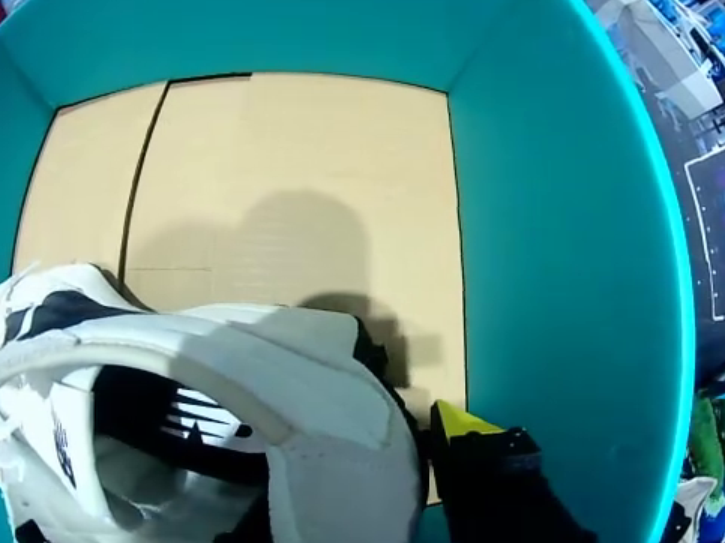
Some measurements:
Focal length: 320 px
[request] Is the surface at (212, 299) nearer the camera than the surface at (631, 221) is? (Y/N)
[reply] N
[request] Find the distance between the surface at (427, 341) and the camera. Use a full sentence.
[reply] Seen from the camera, the surface at (427, 341) lies at a depth of 17.3 cm.
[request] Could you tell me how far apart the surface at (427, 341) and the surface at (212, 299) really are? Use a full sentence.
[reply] Going straight from the surface at (427, 341) to the surface at (212, 299) covers 12.2 cm.
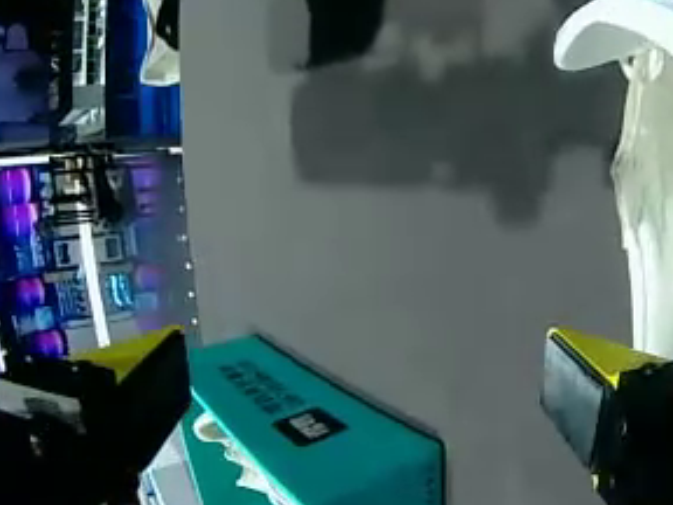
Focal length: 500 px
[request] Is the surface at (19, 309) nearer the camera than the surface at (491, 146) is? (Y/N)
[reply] N
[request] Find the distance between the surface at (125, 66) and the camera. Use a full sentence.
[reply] Seen from the camera, the surface at (125, 66) lies at a depth of 202.4 cm.
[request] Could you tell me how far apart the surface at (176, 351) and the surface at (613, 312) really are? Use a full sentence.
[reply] Going straight from the surface at (176, 351) to the surface at (613, 312) covers 25.2 cm.
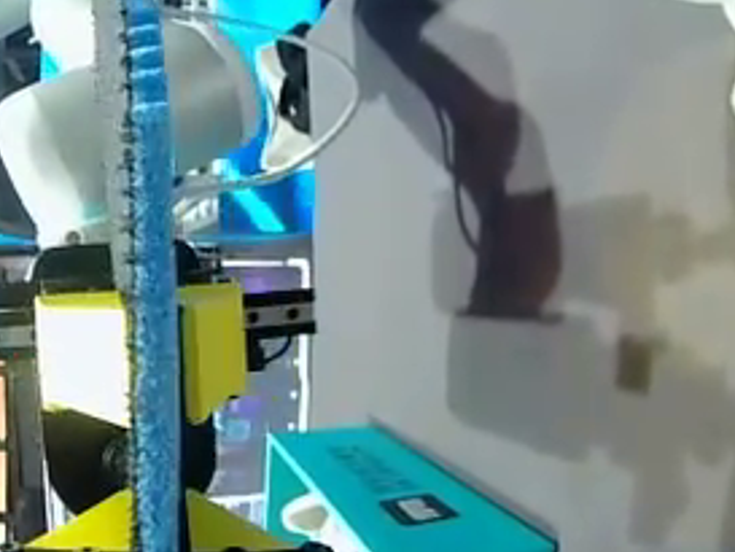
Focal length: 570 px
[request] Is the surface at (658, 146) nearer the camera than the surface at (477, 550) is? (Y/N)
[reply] Y
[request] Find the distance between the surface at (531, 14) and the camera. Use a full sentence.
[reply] Seen from the camera, the surface at (531, 14) lies at a depth of 41.9 cm.
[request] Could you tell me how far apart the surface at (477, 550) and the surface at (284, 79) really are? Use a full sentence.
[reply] Going straight from the surface at (477, 550) to the surface at (284, 79) covers 155.0 cm.
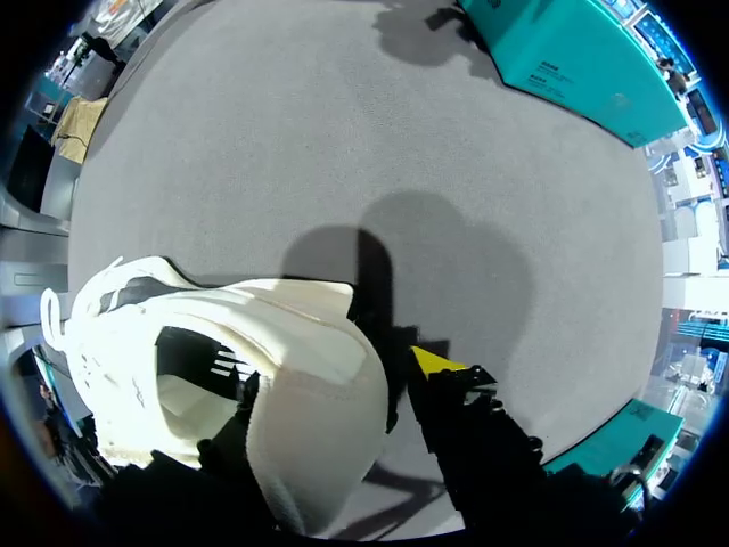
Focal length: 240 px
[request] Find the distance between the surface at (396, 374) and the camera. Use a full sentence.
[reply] Seen from the camera, the surface at (396, 374) lies at a depth of 14.9 cm.
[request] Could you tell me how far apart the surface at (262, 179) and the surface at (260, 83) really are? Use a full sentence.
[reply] Going straight from the surface at (262, 179) to the surface at (260, 83) covers 10.1 cm.
